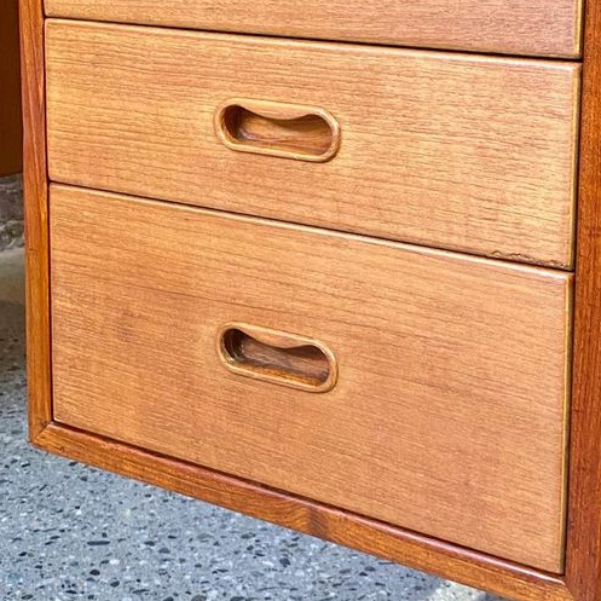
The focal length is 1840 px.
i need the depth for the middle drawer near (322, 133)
Close to 128 centimeters.
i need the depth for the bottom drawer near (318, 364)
Close to 130 centimeters.
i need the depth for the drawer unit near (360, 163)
Close to 125 centimeters.
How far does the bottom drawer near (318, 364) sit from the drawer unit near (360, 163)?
About 16 centimeters.
